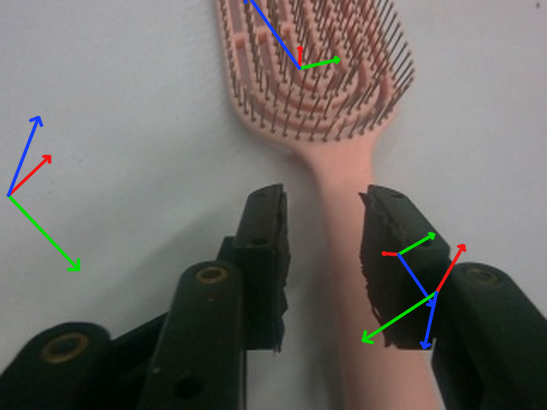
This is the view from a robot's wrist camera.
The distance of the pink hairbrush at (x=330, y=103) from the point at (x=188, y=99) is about 0.06 metres.
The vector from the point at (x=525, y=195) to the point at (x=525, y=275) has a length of 0.04 metres.
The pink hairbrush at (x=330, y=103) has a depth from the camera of 0.15 metres.
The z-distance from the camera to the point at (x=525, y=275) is 0.15 metres.
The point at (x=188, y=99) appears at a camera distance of 0.16 metres.
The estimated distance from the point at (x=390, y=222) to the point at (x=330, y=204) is 0.04 metres.
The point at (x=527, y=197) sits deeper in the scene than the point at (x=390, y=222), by 0.07 metres.
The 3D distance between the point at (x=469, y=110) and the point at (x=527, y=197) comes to 0.05 metres.
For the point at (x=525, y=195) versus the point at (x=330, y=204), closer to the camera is the point at (x=330, y=204).
